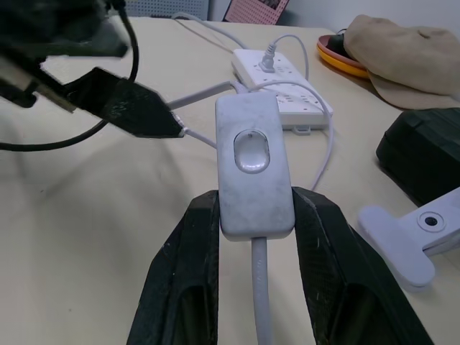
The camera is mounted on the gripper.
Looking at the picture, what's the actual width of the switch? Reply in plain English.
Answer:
Something like 2.3 cm.
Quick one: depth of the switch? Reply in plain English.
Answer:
Somewhere near 9.4 cm.
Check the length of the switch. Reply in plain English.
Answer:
Best guess, 5.2 cm.
